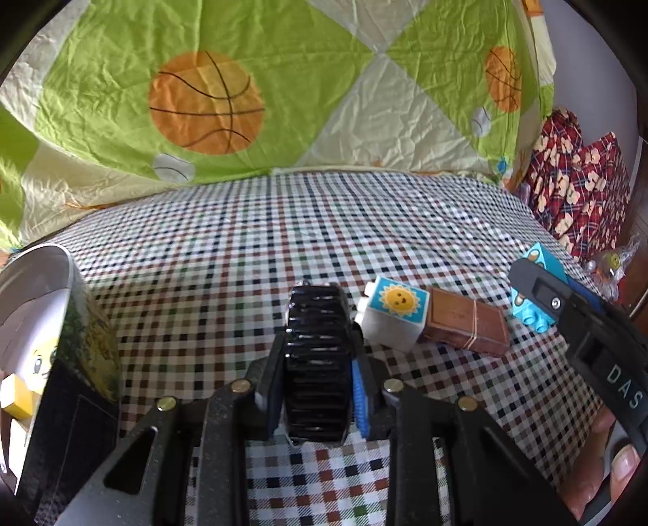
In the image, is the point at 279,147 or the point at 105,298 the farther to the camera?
the point at 279,147

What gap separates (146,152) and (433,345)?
1.333ft

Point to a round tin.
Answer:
[93,324]

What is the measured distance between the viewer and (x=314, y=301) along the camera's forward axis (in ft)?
0.34

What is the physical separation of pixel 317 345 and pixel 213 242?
184 millimetres

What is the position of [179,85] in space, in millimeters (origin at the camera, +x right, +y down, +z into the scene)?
(-172, -239, 204)

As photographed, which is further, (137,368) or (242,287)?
(242,287)

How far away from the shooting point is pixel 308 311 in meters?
0.10

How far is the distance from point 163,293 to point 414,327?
7.62 inches

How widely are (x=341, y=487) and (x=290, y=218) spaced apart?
251 millimetres

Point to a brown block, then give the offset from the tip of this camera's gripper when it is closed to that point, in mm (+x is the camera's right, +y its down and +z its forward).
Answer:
(466,324), offset (106, -1, 19)

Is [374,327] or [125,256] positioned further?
[125,256]

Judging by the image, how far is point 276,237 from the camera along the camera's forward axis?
0.24 m

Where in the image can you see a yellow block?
[16,397]

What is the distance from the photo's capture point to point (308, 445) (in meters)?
0.11

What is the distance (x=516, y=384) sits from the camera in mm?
128

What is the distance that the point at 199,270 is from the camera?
20.3 centimetres

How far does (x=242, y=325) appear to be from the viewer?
166 millimetres

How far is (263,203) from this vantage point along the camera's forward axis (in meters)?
0.29

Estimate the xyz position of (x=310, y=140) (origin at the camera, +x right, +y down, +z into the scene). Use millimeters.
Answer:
(-9, -199, 322)

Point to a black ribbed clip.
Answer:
[316,316]
